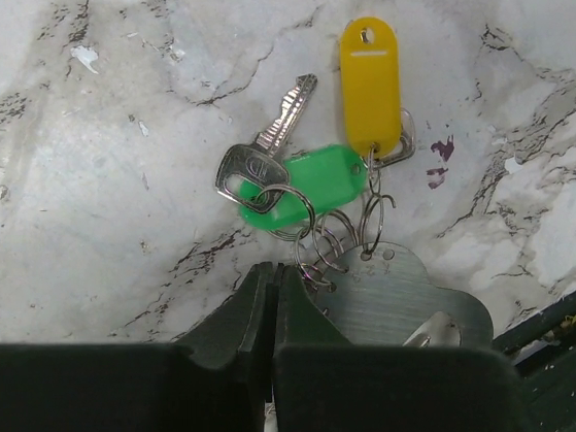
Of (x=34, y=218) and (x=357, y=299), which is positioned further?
(x=357, y=299)

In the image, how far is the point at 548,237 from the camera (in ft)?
0.587

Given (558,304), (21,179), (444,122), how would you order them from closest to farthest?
(21,179)
(444,122)
(558,304)

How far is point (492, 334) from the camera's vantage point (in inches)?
6.97

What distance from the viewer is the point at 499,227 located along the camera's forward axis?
0.172 metres

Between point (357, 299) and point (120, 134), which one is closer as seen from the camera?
point (120, 134)

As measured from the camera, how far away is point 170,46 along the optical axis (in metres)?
0.134

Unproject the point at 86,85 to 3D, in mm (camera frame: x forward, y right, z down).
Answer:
(131, -65, -42)

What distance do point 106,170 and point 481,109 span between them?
14.3 centimetres

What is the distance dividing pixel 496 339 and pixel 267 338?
5.76 inches

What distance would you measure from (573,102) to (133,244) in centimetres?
18.7

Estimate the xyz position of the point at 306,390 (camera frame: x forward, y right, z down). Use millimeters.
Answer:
(32, 1, 14)

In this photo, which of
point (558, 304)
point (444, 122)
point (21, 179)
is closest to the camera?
point (21, 179)

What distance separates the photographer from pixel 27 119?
0.129m

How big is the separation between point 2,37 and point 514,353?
0.246 meters

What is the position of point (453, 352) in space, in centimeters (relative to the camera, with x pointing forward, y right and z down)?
(3.4, 1.4, 1.2)

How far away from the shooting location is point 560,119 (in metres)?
0.168

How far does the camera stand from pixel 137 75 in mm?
133

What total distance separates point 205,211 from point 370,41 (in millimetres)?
84

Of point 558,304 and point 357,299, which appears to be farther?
point 558,304

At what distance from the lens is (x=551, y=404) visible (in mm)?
201

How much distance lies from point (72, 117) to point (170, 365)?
12.2 cm

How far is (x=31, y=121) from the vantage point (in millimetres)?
130
